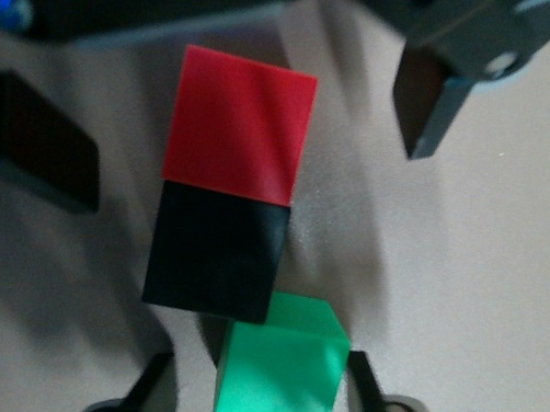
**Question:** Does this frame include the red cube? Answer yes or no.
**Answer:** yes

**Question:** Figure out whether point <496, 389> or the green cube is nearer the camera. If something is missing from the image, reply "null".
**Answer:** Pretty sure it's the green cube.

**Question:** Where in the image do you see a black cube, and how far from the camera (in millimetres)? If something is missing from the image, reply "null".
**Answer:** <215, 251>, 119 mm

